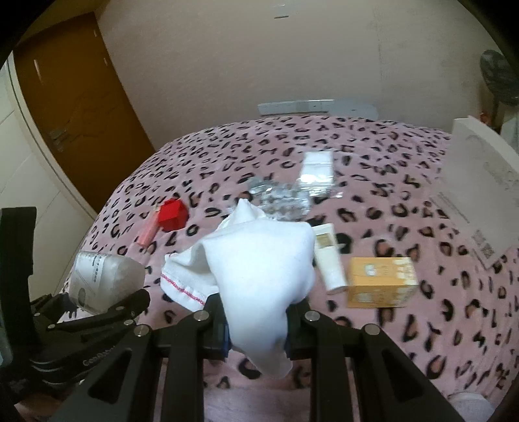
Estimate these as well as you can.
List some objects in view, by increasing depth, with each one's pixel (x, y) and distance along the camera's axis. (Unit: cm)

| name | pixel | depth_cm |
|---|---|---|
| white packet | [98, 282] | 12.6 |
| yellow box | [373, 282] | 18.2 |
| white tube | [327, 255] | 25.2 |
| clear plastic packaging | [281, 202] | 29.7 |
| clear plastic packaging | [256, 185] | 32.0 |
| clear plastic packaging | [316, 178] | 33.1 |
| red box | [173, 214] | 36.1 |
| pink tube | [150, 229] | 37.2 |

